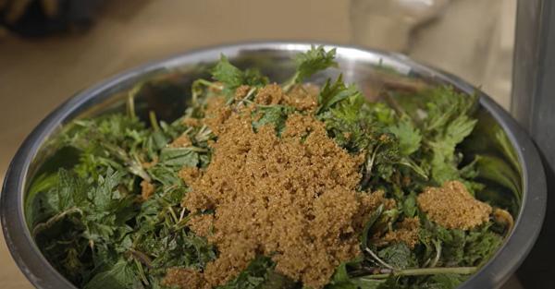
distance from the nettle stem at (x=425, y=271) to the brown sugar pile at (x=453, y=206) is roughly 6 centimeters
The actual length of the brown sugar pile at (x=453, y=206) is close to 4 centimeters.
